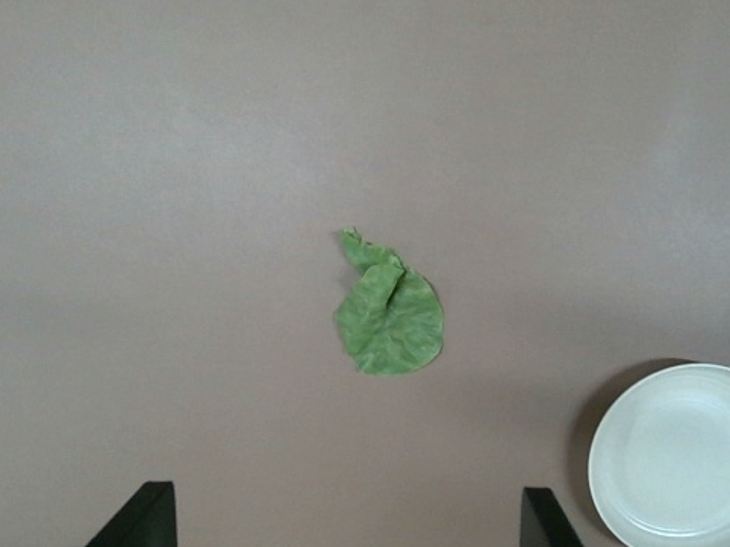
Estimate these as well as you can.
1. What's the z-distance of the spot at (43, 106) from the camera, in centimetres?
~57.6 centimeters
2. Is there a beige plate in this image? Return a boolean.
true
